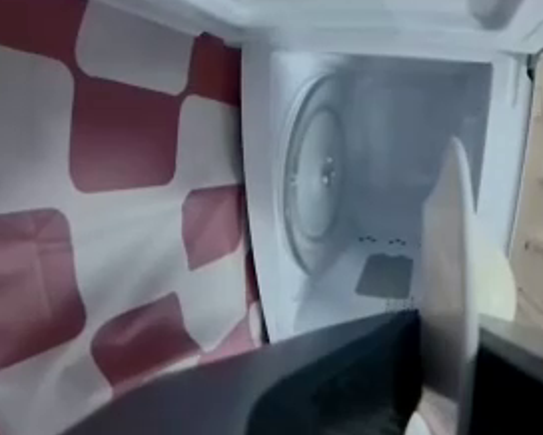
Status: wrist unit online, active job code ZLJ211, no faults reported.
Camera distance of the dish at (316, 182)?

14.4 in.

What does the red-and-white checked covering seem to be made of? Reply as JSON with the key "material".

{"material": "fabric"}

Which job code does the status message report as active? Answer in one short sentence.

The active job code is ZLJ211.

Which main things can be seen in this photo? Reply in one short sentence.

The photo shows an open microwave with a round turntable, a red-and-white checked cloth, a white dish and dark gripper fingers.

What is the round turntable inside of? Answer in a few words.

Inside the open microwave.

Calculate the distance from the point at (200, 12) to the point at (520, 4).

7.2 in.

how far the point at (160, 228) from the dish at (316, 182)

7.5 in.

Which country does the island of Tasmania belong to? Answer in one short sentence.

Tasmania belongs to Australia.

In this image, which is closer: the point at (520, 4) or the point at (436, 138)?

The point at (520, 4).

